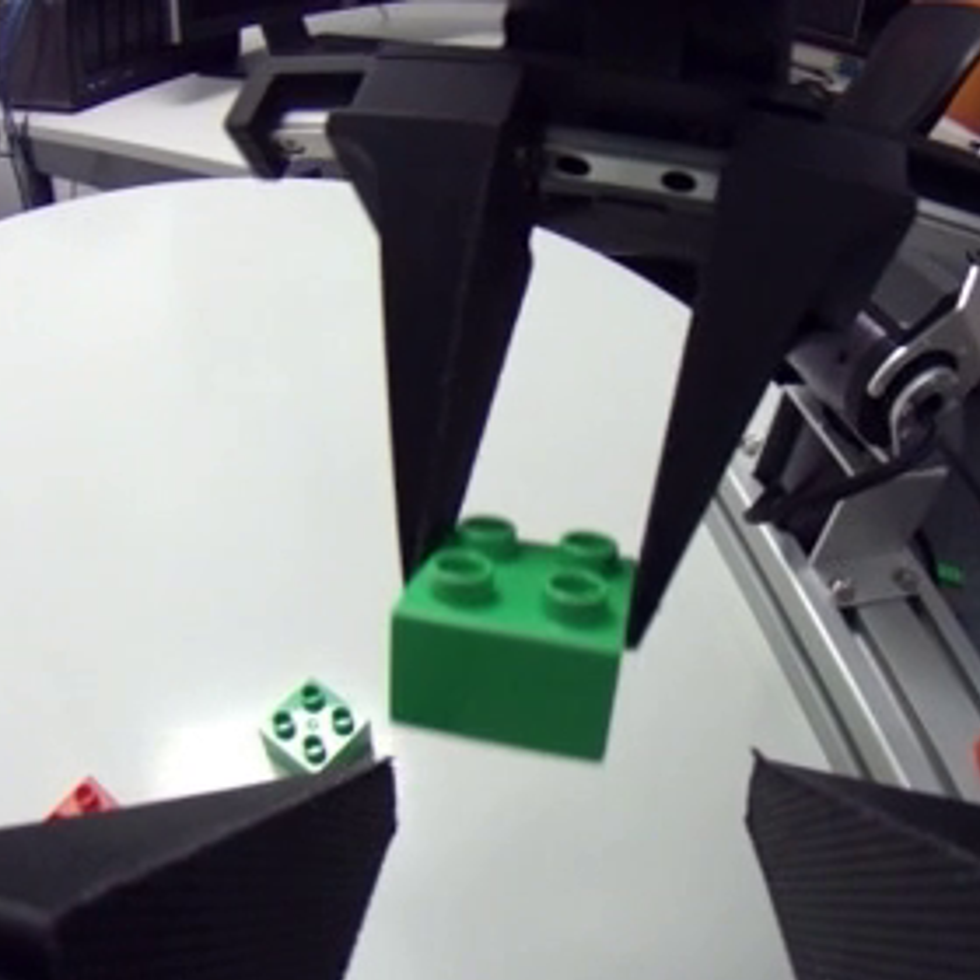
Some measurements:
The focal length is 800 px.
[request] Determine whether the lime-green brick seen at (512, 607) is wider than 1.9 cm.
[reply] yes
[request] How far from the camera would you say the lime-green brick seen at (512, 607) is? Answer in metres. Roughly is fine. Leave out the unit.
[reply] 0.11
